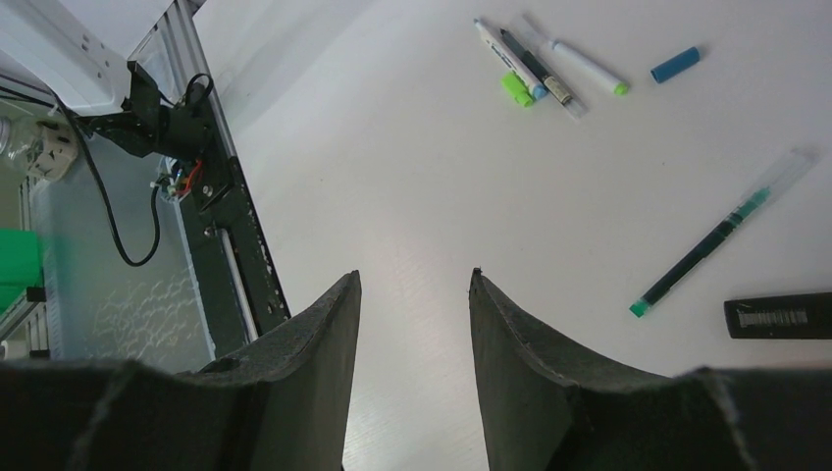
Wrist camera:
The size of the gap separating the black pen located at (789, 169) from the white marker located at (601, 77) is 11.1cm.
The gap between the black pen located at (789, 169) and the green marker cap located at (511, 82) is 16.9cm.
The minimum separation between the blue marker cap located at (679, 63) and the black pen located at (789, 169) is 8.9cm.
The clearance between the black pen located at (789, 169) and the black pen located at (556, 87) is 12.8cm.
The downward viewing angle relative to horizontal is 59°.
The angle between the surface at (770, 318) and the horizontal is 7°.
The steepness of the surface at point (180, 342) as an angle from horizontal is 0°.
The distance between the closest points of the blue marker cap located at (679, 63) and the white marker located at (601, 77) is 1.7cm.
